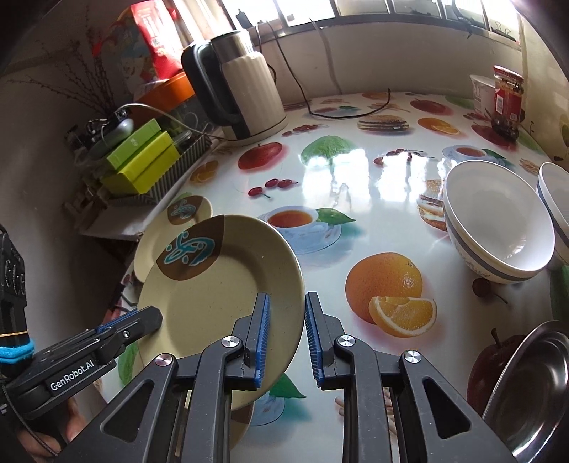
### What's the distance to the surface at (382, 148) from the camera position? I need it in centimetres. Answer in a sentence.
The photo places the surface at (382, 148) at a depth of 27.0 cm.

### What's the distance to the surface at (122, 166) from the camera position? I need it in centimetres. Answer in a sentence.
The photo places the surface at (122, 166) at a depth of 37.0 cm.

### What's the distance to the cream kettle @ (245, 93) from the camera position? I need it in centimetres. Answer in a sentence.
The photo places the cream kettle @ (245, 93) at a depth of 32.8 cm.

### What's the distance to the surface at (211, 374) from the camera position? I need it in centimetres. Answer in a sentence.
The photo places the surface at (211, 374) at a depth of 5.8 cm.

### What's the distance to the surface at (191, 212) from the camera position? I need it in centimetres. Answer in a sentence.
The photo places the surface at (191, 212) at a depth of 29.8 cm.

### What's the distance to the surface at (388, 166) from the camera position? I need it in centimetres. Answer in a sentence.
The photo places the surface at (388, 166) at a depth of 24.3 cm.

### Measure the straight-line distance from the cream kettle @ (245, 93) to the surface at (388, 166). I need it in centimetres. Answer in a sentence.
In the real scene, the cream kettle @ (245, 93) and the surface at (388, 166) are separated by 28.1 cm, point to point.

